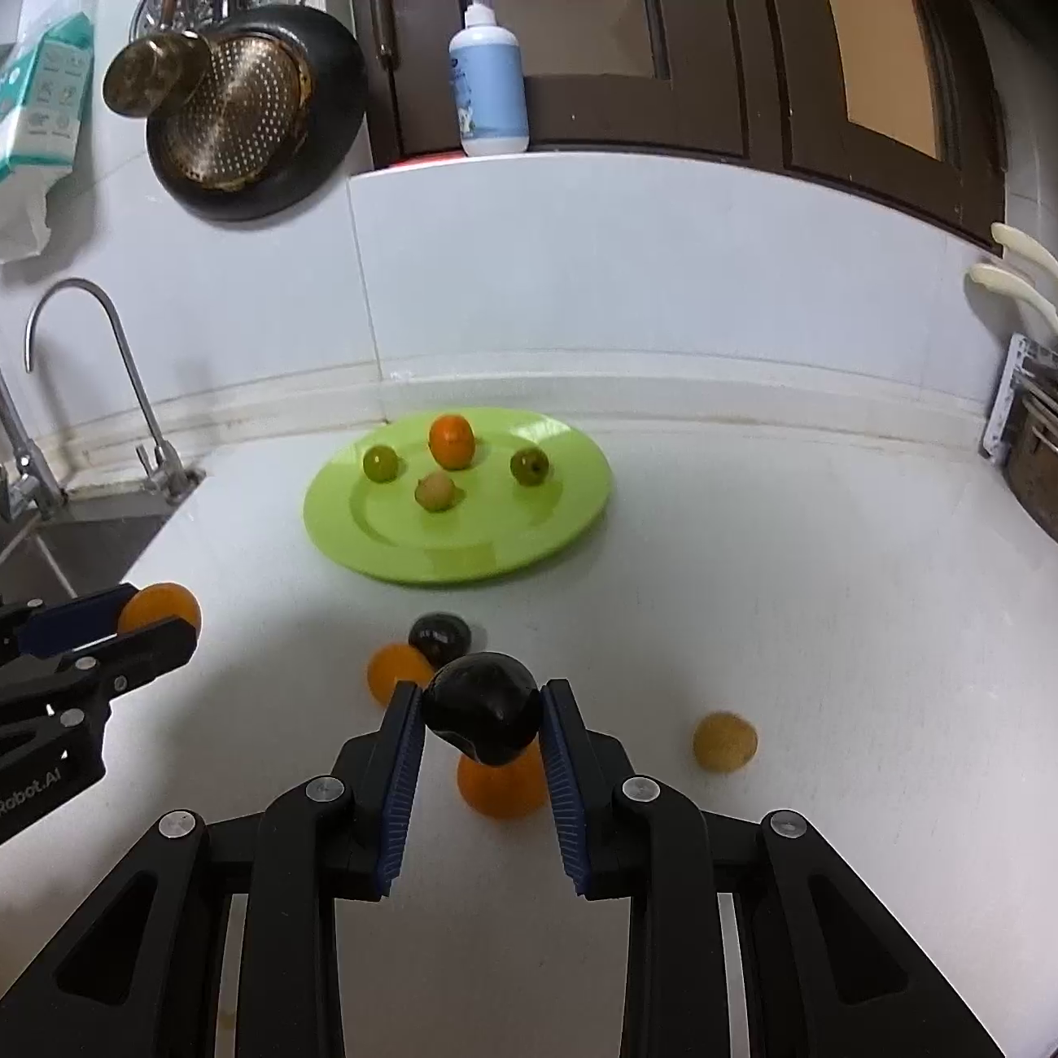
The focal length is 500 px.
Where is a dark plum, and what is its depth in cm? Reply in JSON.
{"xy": [482, 707], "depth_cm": 11.0}
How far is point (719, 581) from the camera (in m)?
0.278
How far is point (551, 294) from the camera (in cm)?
39.1
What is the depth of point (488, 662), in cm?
11.9
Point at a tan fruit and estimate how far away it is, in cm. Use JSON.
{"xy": [723, 740], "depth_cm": 18.0}
